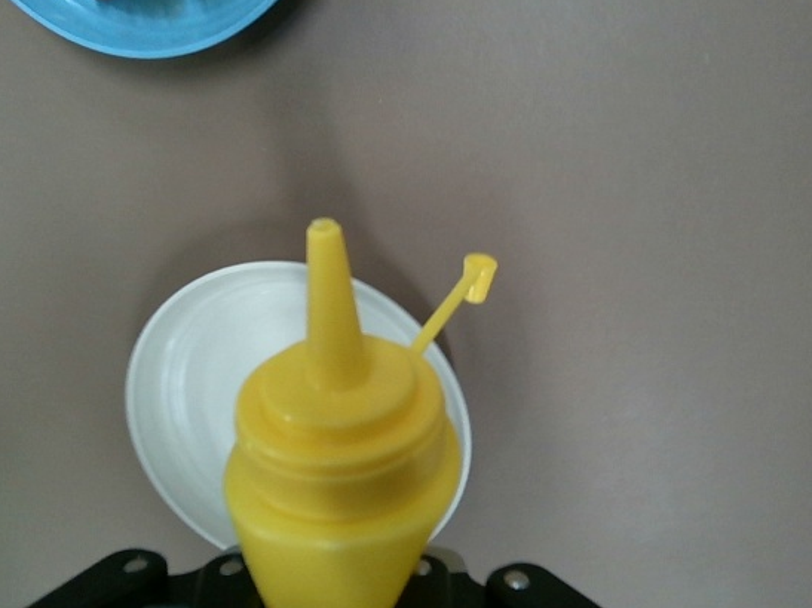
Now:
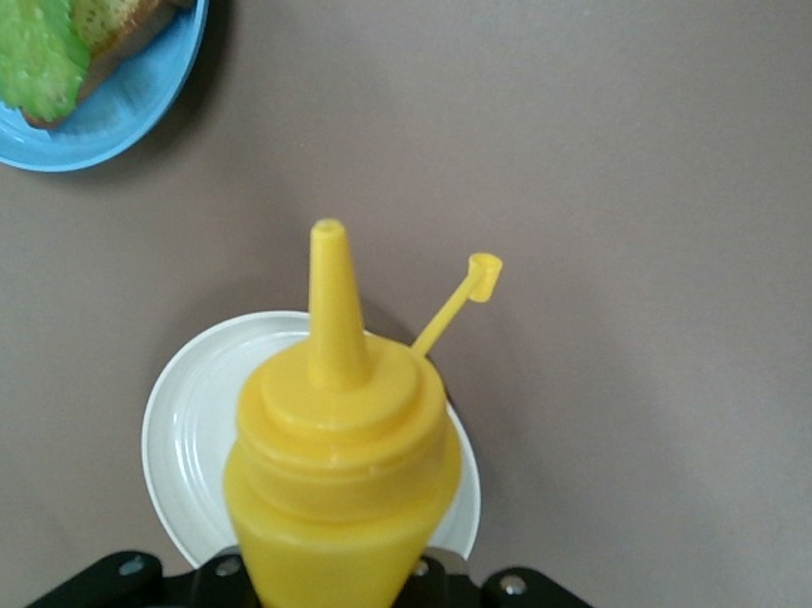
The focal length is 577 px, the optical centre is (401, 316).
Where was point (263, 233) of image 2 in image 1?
[313, 178]
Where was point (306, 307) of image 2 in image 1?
hidden
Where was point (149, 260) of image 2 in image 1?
[179, 173]
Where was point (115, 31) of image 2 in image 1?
out of view
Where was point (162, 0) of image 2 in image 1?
out of view
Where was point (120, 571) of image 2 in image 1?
on the gripper
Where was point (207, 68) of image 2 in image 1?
out of view
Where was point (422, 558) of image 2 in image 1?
on the gripper
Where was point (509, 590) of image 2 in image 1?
on the gripper
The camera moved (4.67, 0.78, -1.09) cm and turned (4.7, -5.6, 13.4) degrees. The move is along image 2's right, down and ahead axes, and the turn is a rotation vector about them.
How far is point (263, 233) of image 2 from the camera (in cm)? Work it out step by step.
Same point in image 1: (313, 178)
Lens distortion: small
Corrected for the turn = (313, 178) rotated by (-4.7, 5.6, -13.4) degrees = (347, 245)
Disparity in x = 347 − 263 = 84 px
Pixels from centre = 347 − 401 = -54 px
Depth = (focal length × move right − pixels from centre × move ahead) ÷ disparity = (577 × 4.67 − (-54) × (-1.09)) ÷ 84 = (2694.59 − 58.86) ÷ 84 = 2635.73 ÷ 84 = 31.4 cm
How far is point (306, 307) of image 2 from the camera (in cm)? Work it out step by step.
Same point in image 1: hidden, so can't triangulate
Depth by eye ≈ 32.0 cm
